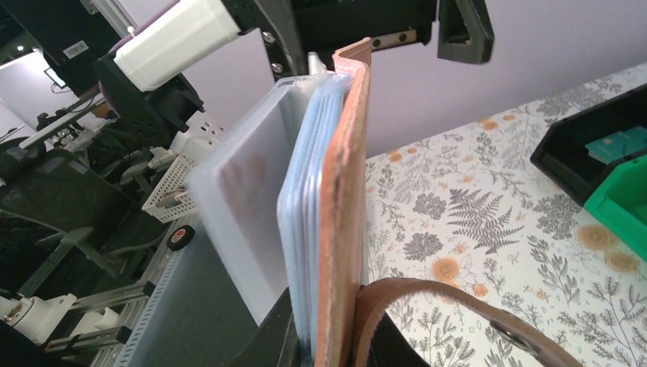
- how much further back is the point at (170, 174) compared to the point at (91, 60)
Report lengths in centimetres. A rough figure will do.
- approx. 31 centimeters
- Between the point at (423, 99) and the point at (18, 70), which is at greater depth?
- the point at (18, 70)
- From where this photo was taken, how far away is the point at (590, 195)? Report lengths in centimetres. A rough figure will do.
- approx. 42 centimeters
